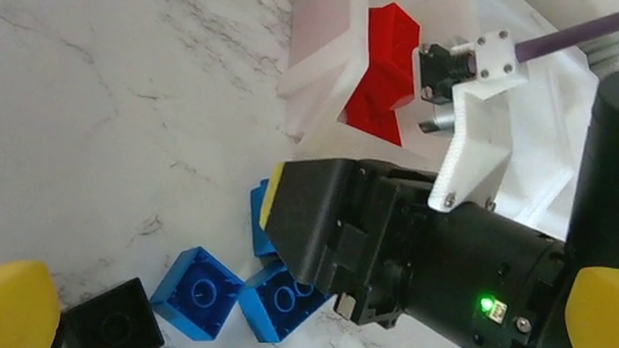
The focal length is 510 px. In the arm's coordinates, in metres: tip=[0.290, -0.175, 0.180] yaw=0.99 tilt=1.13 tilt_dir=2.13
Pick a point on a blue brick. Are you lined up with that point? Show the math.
Blue brick: pixel (197, 294)
Going straight down, the gripper lands at: (64, 329)
Offset right in the picture ≈ 0.058 m
Offset up in the picture ≈ 0.020 m
Picture right, in the arm's axes = (cos(yaw), sin(yaw)) = (cos(0.99), sin(0.99)) = (0.549, 0.836)
Picture up, in the arm's axes = (-sin(yaw), cos(yaw)) = (-0.836, 0.549)
Move = offset right · picture right + offset up · picture up = 0.058 · (0.549, 0.836) + 0.020 · (-0.836, 0.549) = (0.015, 0.059) m
New position = tip + move = (0.290, -0.175) + (0.015, 0.059) = (0.305, -0.116) m
Length of the move = √(0.015² + 0.059²) = 0.061 m
Lined up (within 0.02 m)? 0.061 ≥ 0.02, so no
